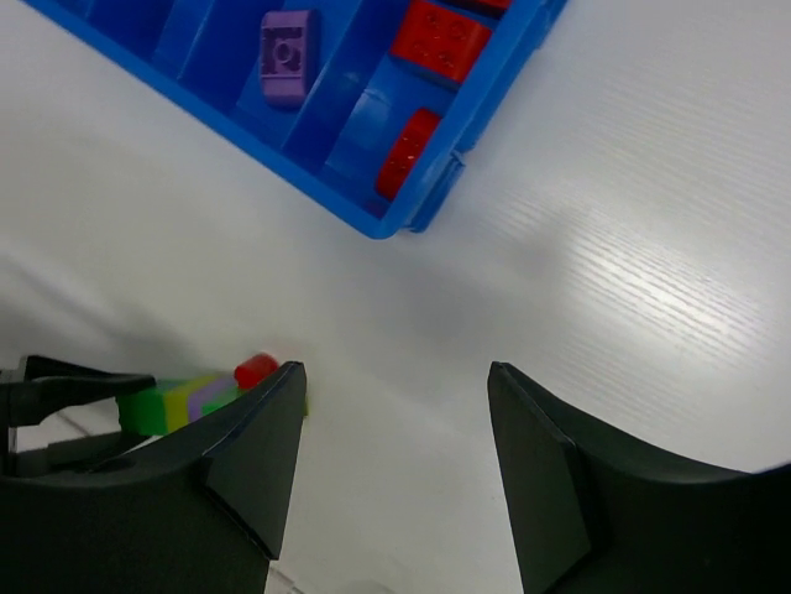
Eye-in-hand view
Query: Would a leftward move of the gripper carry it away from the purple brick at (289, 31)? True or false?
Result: false
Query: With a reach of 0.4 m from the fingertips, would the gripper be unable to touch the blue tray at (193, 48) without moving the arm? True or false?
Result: false
